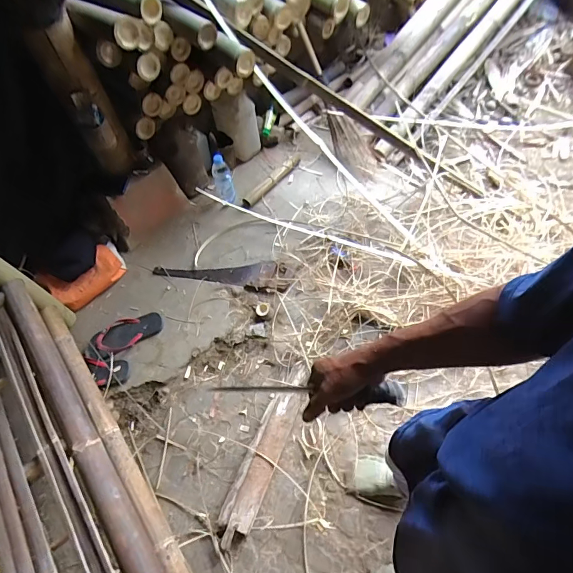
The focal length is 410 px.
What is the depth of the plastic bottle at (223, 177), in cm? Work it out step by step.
Edge pixels: (217, 152), (228, 202)
True size ≈ 19.4 cm
Apparent size = √((228 - 217)² + (202 - 152)²) = 51 px
Depth = focal length · true size / apparent size = 410 · 19.4 / 51 = 156.0 cm
